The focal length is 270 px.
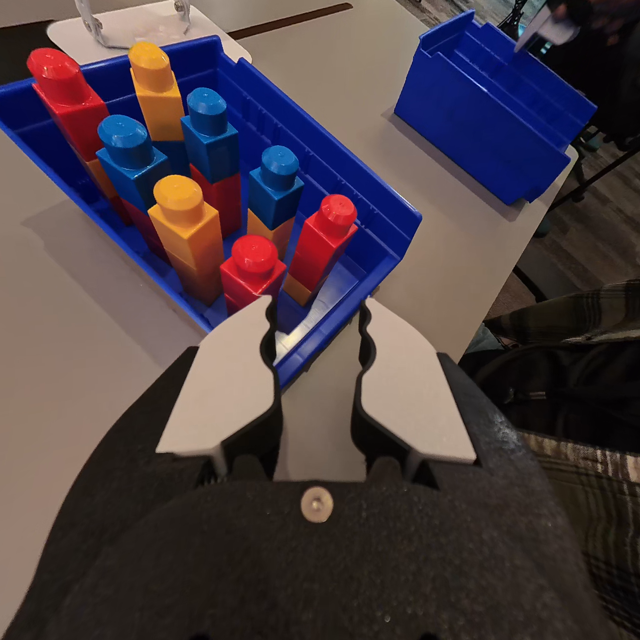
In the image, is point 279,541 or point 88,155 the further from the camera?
point 88,155

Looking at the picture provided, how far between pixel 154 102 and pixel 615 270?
2.622 metres

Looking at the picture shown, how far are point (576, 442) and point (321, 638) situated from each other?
1.139ft

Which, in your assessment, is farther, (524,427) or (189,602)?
(524,427)

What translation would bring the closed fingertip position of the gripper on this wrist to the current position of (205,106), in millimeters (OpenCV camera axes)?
(-80, -141, 46)

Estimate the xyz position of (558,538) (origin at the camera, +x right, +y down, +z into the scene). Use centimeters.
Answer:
(4.4, 4.0, 4.9)

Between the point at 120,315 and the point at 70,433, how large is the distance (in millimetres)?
103

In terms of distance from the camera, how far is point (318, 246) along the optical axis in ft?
0.689

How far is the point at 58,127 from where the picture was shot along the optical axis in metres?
0.203

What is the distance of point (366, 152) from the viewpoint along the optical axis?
425 mm

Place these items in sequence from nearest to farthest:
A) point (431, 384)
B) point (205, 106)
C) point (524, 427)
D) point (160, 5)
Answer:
point (431, 384)
point (205, 106)
point (524, 427)
point (160, 5)

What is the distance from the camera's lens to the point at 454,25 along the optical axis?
438 millimetres

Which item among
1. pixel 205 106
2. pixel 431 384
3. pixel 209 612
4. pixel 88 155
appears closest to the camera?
pixel 209 612

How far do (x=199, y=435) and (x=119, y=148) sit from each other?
0.192 meters

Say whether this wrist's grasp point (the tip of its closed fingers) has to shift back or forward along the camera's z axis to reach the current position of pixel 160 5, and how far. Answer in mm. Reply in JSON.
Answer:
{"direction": "forward", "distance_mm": 272}

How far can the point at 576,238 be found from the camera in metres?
1.800

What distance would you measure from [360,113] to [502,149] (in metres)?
0.234

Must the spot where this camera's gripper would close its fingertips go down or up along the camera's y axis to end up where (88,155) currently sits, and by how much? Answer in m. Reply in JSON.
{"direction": "up", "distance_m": 0.119}

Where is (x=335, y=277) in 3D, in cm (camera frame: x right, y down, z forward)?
(1.9, -5.1, 32.7)

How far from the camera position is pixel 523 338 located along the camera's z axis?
1.570 feet

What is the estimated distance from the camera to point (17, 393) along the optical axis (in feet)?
0.703

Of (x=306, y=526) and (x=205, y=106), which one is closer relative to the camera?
(x=306, y=526)

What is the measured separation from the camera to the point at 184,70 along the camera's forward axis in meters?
0.268

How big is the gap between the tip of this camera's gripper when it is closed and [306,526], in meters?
0.107

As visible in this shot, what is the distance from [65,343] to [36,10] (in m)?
0.472

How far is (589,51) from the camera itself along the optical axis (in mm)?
1108

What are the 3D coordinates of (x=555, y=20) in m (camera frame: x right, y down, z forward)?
(0.352, -0.448, 0.401)
